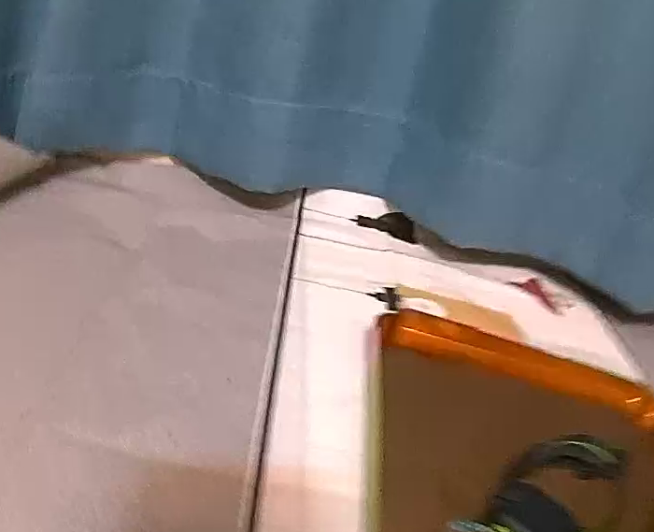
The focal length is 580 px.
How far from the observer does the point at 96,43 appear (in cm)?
50.6

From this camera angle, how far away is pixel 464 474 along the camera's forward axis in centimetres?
29.1

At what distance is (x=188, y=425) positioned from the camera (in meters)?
0.280

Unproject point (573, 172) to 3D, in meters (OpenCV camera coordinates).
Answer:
(0.238, -0.104, 0.530)

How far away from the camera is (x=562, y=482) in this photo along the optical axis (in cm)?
30.4

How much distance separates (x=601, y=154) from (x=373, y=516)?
44.2 cm

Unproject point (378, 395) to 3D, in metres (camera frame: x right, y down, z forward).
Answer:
(0.031, 0.078, 0.339)

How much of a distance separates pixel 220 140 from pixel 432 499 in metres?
0.410

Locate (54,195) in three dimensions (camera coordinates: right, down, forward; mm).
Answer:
(-265, -83, 527)

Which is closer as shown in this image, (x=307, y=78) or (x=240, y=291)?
(x=240, y=291)

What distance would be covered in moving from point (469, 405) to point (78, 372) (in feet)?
0.788

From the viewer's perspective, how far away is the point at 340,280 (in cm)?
47.2

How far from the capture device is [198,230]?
0.506 metres

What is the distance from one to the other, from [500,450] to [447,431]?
3.5 centimetres

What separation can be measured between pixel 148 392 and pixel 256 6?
0.376 metres

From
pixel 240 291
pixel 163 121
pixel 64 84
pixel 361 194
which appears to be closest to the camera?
pixel 240 291

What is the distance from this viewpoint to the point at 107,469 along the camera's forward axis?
0.240 meters

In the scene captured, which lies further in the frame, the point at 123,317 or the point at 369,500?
the point at 123,317

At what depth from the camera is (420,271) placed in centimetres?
53.1

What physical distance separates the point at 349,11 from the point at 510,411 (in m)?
0.387

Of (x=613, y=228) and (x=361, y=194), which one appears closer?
(x=613, y=228)

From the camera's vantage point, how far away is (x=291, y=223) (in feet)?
1.850

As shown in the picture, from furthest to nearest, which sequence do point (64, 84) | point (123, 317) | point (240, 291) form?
1. point (64, 84)
2. point (240, 291)
3. point (123, 317)
